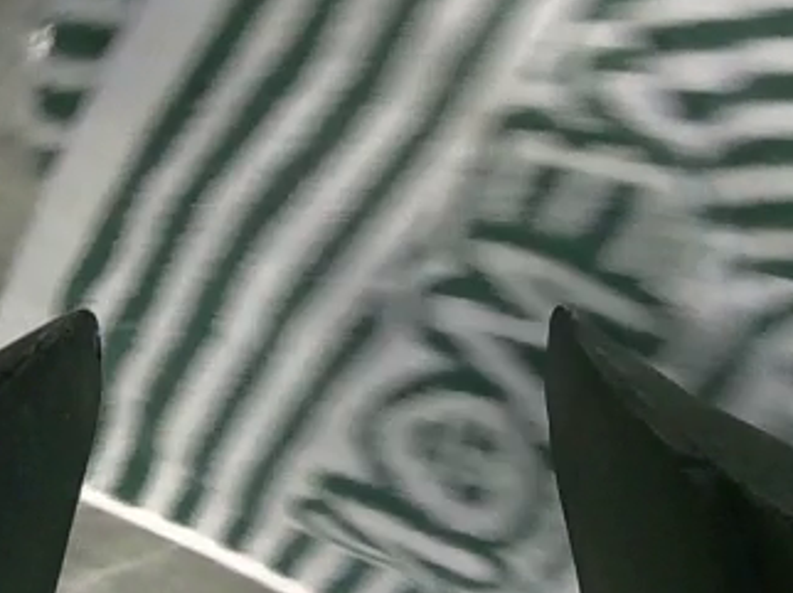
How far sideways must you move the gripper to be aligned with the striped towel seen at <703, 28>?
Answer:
9.1 cm right
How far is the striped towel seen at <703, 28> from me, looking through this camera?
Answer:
23.8 cm
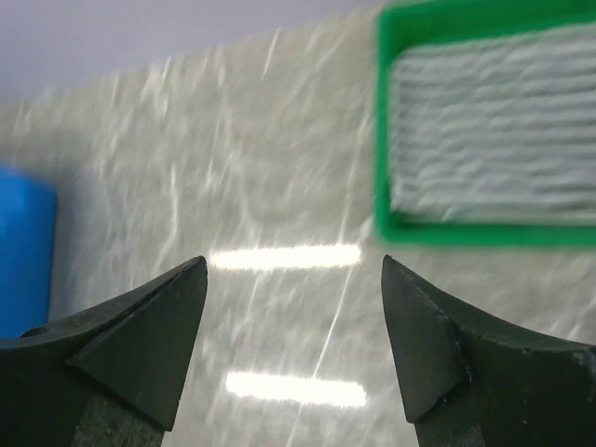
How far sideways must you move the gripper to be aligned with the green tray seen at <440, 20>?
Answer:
14.1 cm right
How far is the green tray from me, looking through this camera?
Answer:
37.2 cm
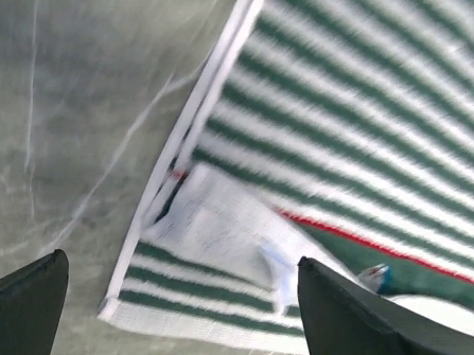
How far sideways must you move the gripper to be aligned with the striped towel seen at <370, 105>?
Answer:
10.1 cm right
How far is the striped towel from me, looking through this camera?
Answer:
23.1 cm
